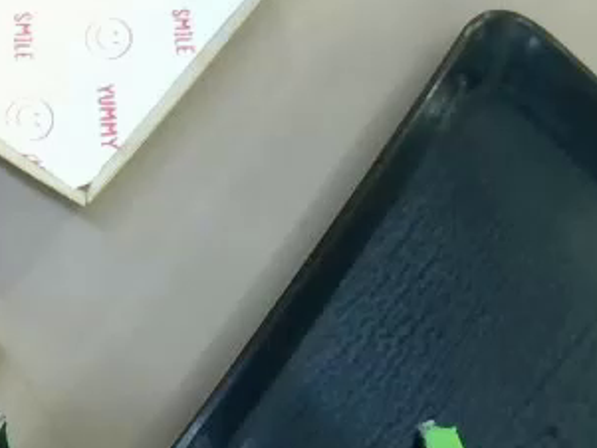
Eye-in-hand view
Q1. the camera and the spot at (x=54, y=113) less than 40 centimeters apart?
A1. Yes

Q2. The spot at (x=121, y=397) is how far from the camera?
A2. 23.8 centimeters

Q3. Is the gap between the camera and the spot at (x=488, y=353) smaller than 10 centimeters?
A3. No

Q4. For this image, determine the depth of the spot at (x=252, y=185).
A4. 26.5 centimeters

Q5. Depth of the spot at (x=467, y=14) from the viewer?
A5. 30.8 centimeters

